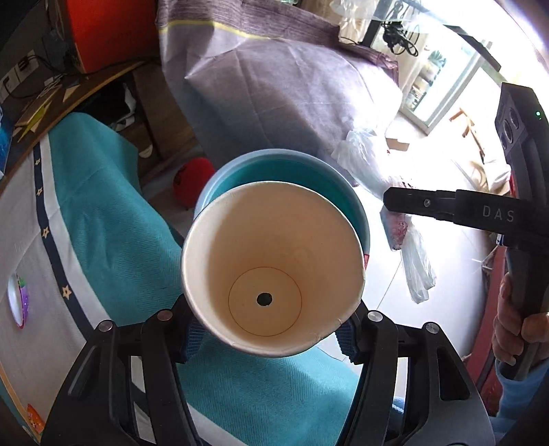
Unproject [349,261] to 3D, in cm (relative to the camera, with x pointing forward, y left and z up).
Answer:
(8.6, -3.5, -1.7)

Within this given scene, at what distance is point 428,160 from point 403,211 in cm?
139.4

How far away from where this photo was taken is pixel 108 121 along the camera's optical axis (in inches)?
14.57

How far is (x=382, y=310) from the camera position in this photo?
650 millimetres

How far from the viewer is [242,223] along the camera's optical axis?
0.101m

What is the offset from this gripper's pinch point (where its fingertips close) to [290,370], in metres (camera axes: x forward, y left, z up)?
(0.018, -0.020, -0.092)

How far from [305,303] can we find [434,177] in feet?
4.544

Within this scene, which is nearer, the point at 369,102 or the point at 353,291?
the point at 353,291

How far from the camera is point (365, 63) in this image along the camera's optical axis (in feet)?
1.218

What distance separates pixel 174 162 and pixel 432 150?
160.1cm

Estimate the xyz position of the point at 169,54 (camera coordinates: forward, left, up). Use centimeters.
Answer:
(27.2, 18.9, 32.1)

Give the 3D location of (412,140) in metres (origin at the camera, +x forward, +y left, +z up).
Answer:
(1.113, -0.982, 0.564)

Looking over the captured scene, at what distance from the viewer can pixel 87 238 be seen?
16.2 centimetres

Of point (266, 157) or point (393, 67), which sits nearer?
point (266, 157)

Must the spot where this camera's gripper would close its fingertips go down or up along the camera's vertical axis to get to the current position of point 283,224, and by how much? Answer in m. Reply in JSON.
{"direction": "up", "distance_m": 0.034}

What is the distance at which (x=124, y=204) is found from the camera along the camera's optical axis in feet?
0.603

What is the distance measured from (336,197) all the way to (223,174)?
0.563ft

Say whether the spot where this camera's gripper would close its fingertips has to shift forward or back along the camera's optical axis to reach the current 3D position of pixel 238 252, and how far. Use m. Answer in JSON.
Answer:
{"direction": "back", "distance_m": 0.021}

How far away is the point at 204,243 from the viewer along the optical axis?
87 millimetres

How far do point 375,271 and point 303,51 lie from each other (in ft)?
2.430

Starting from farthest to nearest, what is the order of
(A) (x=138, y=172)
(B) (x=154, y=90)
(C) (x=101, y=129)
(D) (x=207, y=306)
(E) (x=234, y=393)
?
(A) (x=138, y=172) > (B) (x=154, y=90) > (C) (x=101, y=129) > (E) (x=234, y=393) > (D) (x=207, y=306)

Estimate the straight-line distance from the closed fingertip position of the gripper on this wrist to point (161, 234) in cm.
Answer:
11.9

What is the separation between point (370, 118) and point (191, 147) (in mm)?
548

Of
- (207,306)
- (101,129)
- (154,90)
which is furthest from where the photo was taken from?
(154,90)

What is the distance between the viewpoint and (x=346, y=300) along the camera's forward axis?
0.256 feet

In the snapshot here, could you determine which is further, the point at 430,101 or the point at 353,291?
the point at 430,101

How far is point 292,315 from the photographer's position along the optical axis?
0.112m
